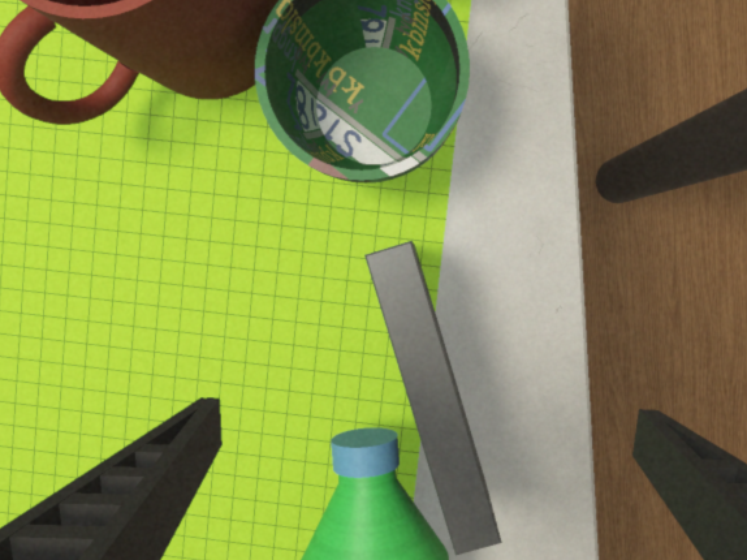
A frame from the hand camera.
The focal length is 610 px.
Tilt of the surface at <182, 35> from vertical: 0 degrees
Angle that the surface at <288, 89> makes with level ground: 79 degrees
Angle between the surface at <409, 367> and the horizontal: 1 degree
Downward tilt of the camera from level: 85 degrees
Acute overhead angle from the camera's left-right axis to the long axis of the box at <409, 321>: 73 degrees
